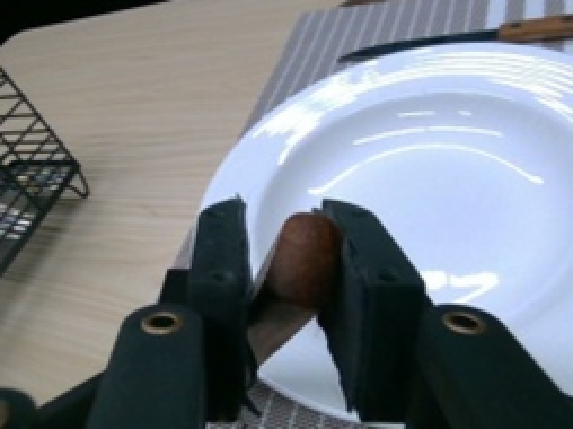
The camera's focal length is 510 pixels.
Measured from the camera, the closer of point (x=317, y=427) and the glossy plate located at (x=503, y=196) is point (x=317, y=427).
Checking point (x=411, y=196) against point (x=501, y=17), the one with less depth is point (x=411, y=196).
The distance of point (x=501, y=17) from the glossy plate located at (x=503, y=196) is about 17 cm.
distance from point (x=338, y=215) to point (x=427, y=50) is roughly 23 cm
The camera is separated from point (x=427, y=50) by 30 cm.
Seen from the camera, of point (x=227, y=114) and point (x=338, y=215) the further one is point (x=227, y=114).
